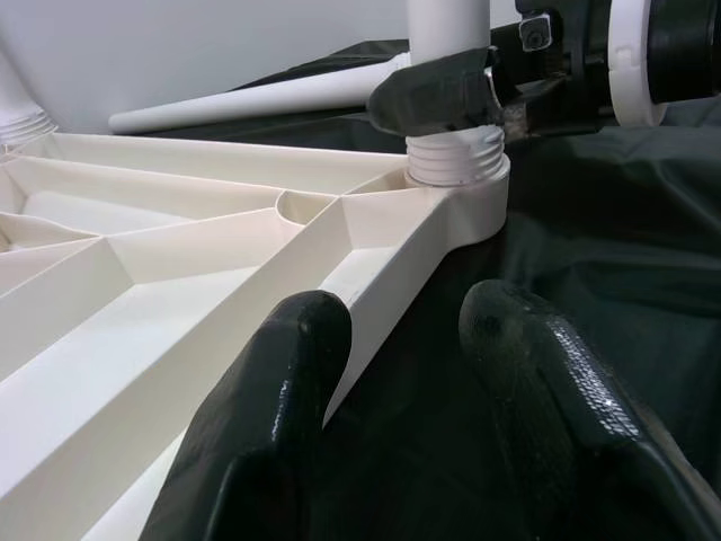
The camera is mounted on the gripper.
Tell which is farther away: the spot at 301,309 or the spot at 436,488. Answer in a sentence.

The spot at 436,488 is deeper.

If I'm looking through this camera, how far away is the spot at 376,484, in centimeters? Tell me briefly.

Maybe 12.9cm.

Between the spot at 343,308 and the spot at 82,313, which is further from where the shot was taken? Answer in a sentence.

The more distant is the spot at 82,313.

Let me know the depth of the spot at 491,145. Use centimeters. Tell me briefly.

Approximately 19.9cm.

